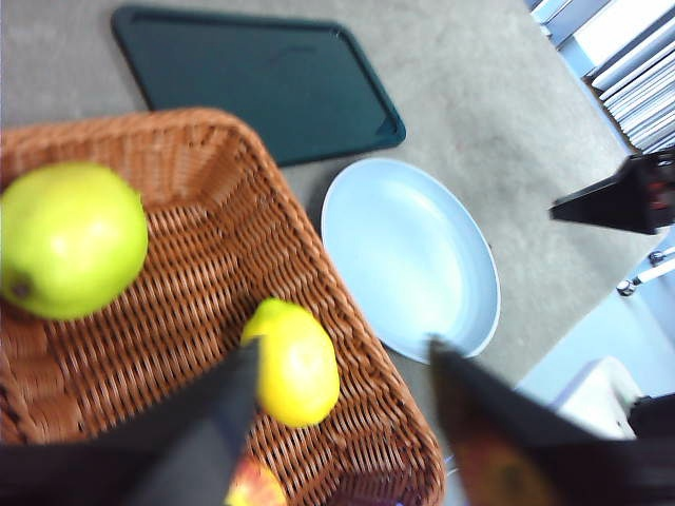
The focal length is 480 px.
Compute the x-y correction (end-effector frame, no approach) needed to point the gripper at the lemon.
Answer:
Roughly 2.8 centimeters left and 8.4 centimeters down.
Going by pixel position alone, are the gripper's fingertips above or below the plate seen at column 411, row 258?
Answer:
The gripper's fingertips appear below the plate seen at column 411, row 258 in the photo.
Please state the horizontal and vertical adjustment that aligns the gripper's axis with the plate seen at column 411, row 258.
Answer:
Move 6.4 centimeters right and 9.5 centimeters down.
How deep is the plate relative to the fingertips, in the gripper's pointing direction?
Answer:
31.7 centimeters ahead.
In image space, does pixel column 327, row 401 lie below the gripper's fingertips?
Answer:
Yes.
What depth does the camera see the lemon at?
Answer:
The depth is 27.4 centimeters.
